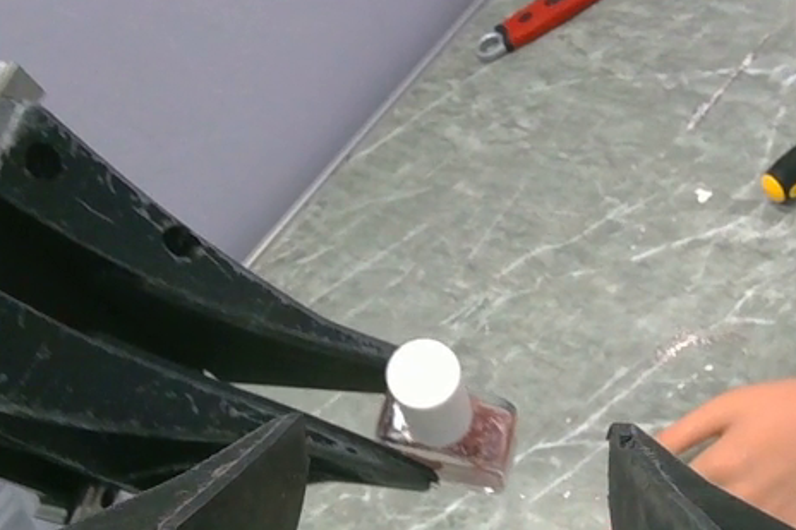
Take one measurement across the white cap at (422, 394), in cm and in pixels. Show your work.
Real size ≈ 1.4 cm
Edge pixels: (396, 402), (462, 383)
Size in the image = √((462 − 396)² + (402 − 383)²) = 69 px
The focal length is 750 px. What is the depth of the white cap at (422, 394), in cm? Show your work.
Distance = focal length × real size ÷ size in the image = 750 × 1.4 ÷ 69 = 15.2 cm
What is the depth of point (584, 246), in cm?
55.2
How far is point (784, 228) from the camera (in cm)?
49.5
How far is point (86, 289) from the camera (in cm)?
16.9
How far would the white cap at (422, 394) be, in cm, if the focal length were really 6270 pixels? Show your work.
Distance = focal length × real size ÷ size in the image = 6270 × 1.4 ÷ 69 = 127.2 cm
